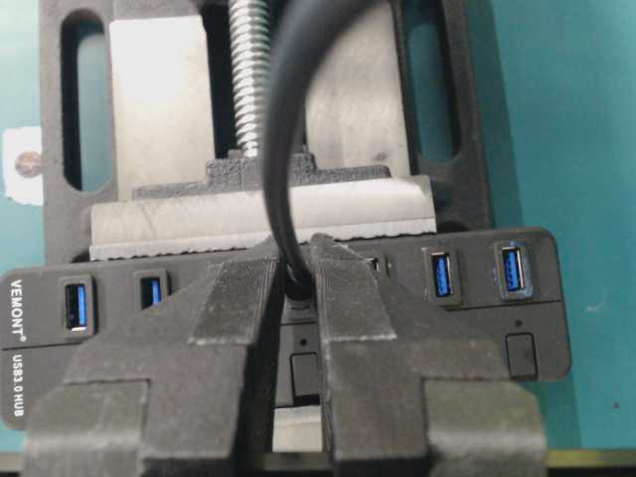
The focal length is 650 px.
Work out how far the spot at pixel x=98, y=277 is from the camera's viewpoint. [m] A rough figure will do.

Approximately 0.18 m.

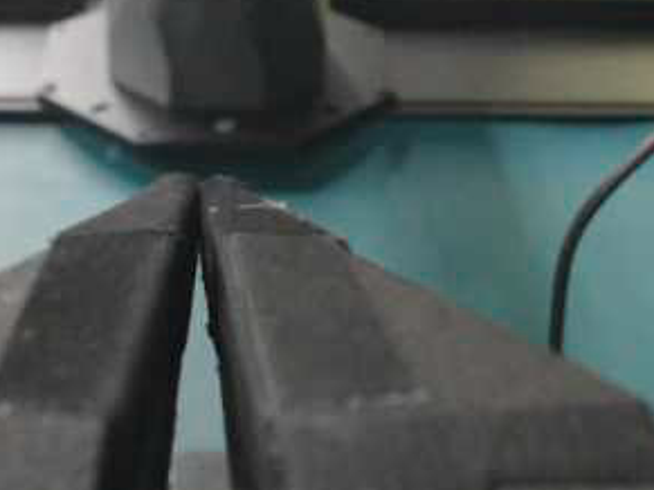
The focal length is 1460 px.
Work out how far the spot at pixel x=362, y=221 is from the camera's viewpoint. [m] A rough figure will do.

Approximately 0.68 m.

